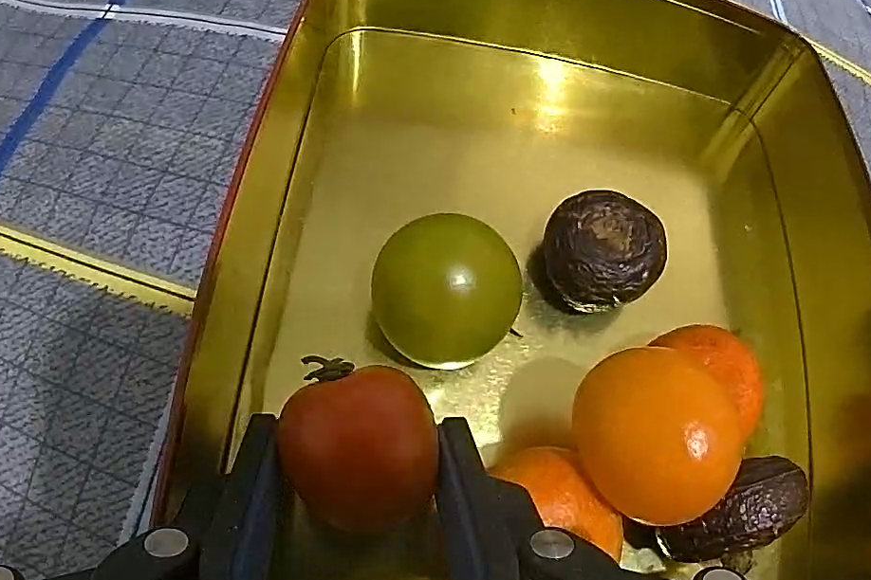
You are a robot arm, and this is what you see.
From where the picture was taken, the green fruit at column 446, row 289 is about 12.7 cm away.
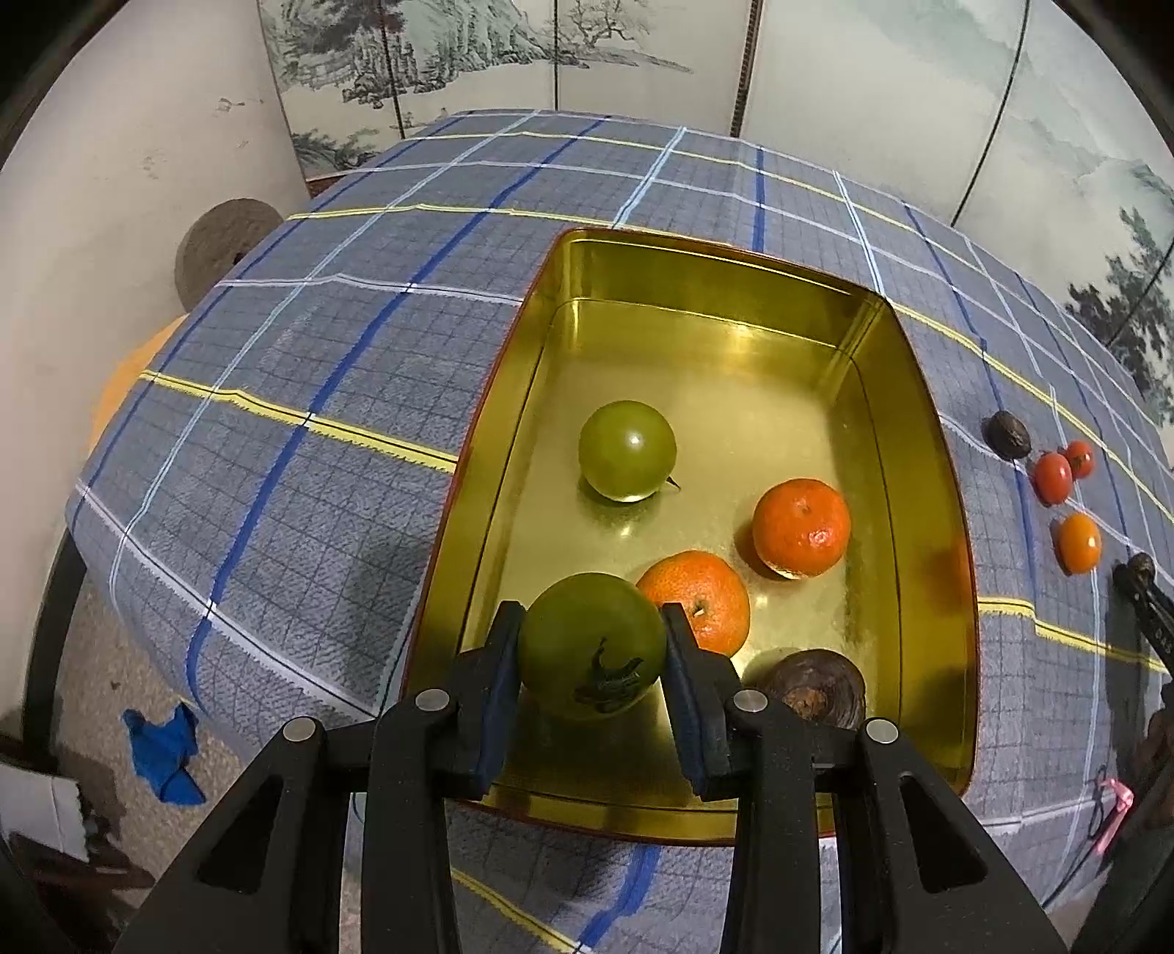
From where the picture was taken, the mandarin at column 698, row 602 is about 12.8 cm away.
